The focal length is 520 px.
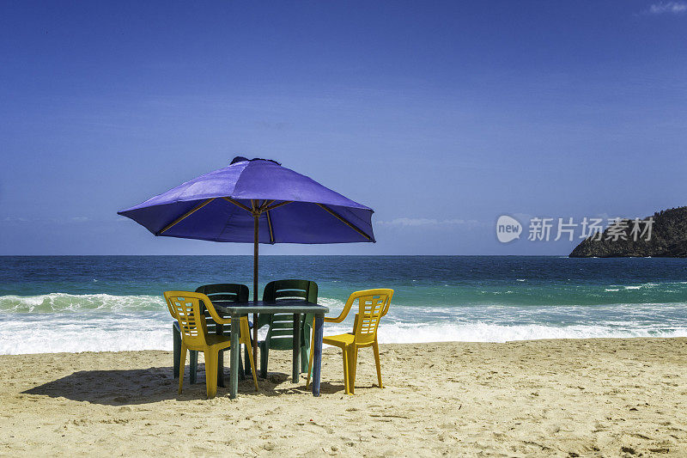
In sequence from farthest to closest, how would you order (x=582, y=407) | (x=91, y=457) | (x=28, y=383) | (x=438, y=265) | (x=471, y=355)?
(x=438, y=265) → (x=471, y=355) → (x=28, y=383) → (x=582, y=407) → (x=91, y=457)

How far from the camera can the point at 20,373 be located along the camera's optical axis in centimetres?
588

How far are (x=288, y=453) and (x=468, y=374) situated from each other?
3.24 meters

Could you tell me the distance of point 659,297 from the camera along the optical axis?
67.1 feet

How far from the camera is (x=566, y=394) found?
487 cm

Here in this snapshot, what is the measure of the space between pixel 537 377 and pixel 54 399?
4.91 meters

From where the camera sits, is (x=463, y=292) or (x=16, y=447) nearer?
(x=16, y=447)

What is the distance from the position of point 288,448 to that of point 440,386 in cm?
236

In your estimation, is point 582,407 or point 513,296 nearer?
point 582,407

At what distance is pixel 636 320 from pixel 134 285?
843 inches

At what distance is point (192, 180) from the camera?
4816mm

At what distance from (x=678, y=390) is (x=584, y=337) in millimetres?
4775

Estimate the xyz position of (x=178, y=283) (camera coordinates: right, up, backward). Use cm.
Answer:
(-824, -274, -2583)

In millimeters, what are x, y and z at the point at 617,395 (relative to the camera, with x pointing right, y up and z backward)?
(2561, -1555, -4836)

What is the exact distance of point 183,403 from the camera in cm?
451

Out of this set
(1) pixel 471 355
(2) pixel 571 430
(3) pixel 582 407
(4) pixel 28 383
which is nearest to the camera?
(2) pixel 571 430

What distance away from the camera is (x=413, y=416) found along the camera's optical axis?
4.09 metres

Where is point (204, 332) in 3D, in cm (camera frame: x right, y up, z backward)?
(-125, -93, -467)

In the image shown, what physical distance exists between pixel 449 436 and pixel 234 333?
2075 millimetres

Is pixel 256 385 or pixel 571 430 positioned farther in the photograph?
pixel 256 385

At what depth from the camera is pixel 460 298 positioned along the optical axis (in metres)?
19.2

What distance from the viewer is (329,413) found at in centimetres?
416

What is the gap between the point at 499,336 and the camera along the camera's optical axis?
9555 mm
